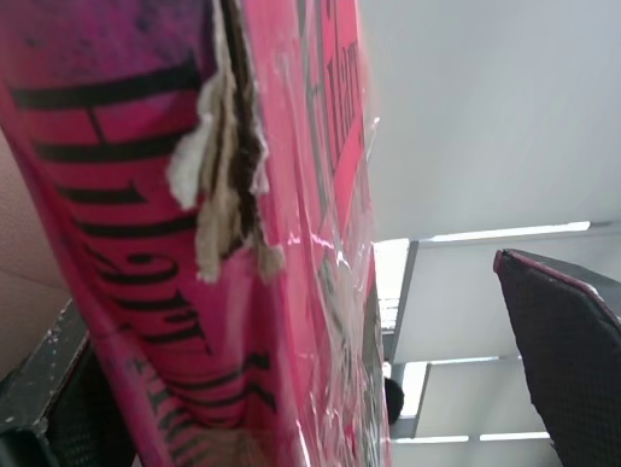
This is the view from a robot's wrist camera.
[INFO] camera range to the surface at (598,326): 7cm
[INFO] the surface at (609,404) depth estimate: 7cm
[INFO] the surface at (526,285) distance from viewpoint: 9cm
